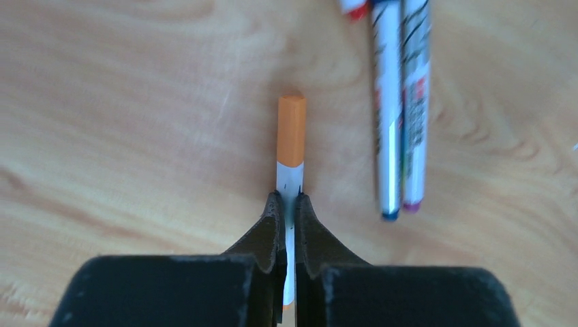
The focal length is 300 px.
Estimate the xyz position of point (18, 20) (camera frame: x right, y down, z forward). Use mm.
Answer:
(-110, -58, 116)

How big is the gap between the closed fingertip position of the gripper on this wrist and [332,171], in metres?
0.026

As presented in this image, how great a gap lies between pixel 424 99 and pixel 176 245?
0.148 meters

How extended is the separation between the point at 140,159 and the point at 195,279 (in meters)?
0.128

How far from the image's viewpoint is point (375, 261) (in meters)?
0.174

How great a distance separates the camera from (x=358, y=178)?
0.150 m

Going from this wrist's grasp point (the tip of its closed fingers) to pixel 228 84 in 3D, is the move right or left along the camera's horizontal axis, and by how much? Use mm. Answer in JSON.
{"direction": "left", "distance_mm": 27}

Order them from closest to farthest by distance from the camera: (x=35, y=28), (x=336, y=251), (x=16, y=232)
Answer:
(x=336, y=251), (x=35, y=28), (x=16, y=232)

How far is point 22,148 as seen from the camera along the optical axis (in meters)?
0.138

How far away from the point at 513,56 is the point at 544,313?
0.179 metres

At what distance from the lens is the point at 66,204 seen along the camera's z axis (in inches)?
5.97

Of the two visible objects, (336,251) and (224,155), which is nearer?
(336,251)

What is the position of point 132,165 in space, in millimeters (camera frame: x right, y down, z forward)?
(-79, 0, 144)

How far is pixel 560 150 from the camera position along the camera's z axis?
5.80 inches

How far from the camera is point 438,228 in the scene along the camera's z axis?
0.543 ft

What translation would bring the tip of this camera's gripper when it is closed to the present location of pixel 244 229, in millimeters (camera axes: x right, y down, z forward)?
(-26, 18, 12)

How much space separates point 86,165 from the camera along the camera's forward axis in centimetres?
14.3

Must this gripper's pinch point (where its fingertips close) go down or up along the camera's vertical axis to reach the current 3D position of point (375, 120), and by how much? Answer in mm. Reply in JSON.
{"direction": "up", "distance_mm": 39}

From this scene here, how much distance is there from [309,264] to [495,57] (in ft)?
0.411

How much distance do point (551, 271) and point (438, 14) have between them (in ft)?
0.574

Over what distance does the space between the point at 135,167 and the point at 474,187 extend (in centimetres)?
17.4

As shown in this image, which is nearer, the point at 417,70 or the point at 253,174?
the point at 417,70

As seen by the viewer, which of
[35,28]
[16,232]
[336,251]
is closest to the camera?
[336,251]

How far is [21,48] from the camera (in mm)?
120

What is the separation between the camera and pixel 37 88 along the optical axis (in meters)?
0.127

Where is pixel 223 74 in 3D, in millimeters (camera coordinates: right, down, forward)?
(-31, -40, 127)
